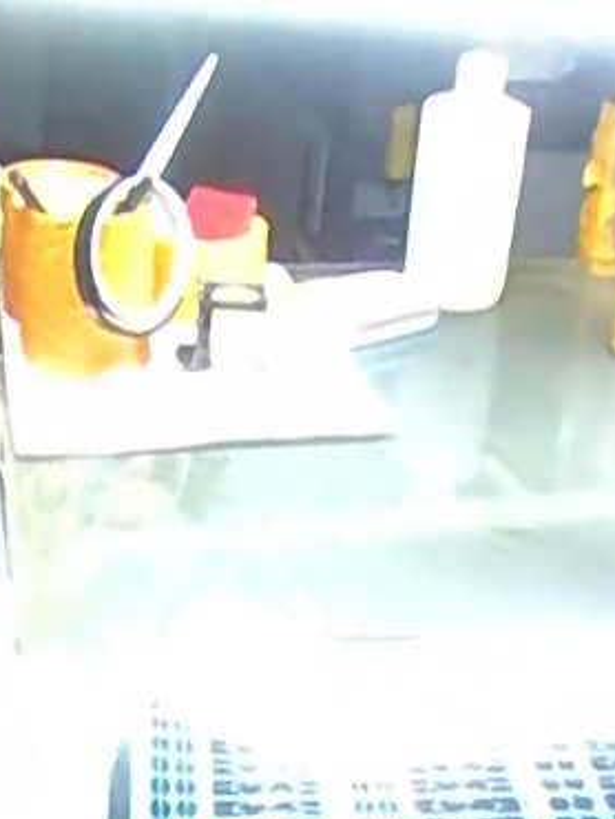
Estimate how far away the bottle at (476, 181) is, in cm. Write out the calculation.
Endpoints: (484, 49), (449, 311)
Real size ≈ 17.5 cm
Size in the image = √((484 − 449)² + (311 − 49)²) = 264 px
Focal length ≈ 1270 px
Depth = focal length × real size / size in the image = 1270 × 17.5 / 264 = 84.2 cm
